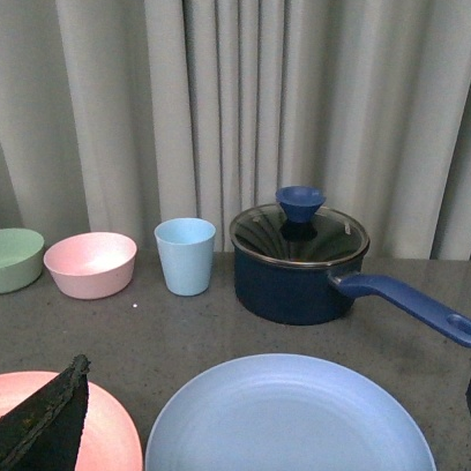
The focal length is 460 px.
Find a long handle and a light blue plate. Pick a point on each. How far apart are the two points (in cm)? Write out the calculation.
Long handle: at (464, 331), depth ≈ 37.6 cm
Light blue plate: at (277, 448), depth ≈ 38.7 cm
Offset across the image ≈ 18.2 cm
Depth offset = 38.7 - 37.6 = 1.1 cm
Total distance = √(offset across the image² + depth offset²) = √(18.2² + 1.1²) = 18.2 cm
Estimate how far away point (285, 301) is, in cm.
52.8
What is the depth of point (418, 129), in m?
0.612
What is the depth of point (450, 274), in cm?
66.6
